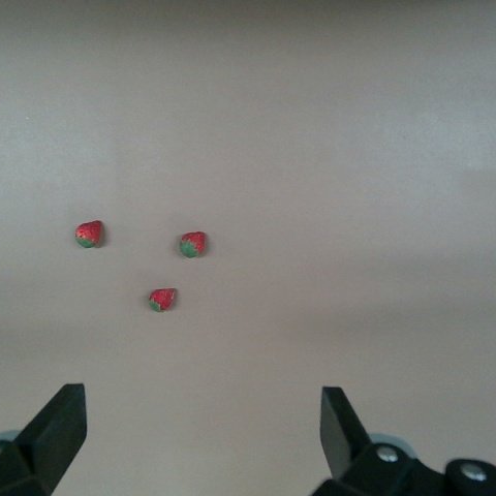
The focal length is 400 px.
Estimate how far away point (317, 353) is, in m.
0.58
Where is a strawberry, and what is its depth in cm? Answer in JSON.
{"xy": [90, 231], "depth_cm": 51.9}
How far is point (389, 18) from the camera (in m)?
0.51
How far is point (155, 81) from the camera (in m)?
0.51
